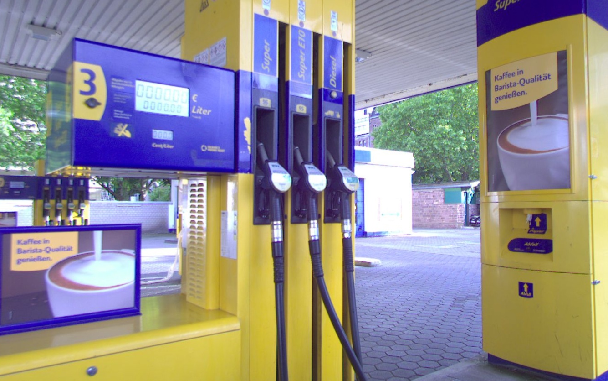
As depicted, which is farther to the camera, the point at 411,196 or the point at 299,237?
the point at 411,196

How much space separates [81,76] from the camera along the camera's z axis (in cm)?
135

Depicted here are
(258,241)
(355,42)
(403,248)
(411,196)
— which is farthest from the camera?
(411,196)

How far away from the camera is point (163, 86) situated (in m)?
1.29

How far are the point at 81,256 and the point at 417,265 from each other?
7550 mm

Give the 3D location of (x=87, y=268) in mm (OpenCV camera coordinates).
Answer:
(-3570, 1237, 7641)

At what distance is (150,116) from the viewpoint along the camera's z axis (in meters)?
1.26

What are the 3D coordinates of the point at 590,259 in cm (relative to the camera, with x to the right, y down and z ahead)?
(890, 206, 1368)

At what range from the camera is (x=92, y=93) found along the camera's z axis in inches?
54.0

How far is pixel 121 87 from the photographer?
48.3 inches

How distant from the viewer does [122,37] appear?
4.07 ft

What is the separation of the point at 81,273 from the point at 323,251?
5.04 meters

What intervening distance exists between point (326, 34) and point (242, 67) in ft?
1.21

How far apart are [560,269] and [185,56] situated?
39.1 feet

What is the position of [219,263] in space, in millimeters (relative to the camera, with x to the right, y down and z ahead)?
(-1632, 1361, 8900)

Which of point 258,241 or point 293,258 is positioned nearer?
point 293,258

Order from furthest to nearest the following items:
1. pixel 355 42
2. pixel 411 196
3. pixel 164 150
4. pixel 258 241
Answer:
1. pixel 411 196
2. pixel 258 241
3. pixel 355 42
4. pixel 164 150

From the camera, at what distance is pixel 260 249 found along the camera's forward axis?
16249mm

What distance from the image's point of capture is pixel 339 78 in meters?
1.98

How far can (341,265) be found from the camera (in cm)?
1093

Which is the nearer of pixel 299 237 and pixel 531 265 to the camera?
pixel 299 237

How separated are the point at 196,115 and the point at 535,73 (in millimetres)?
2977

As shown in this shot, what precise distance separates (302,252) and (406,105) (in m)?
29.6
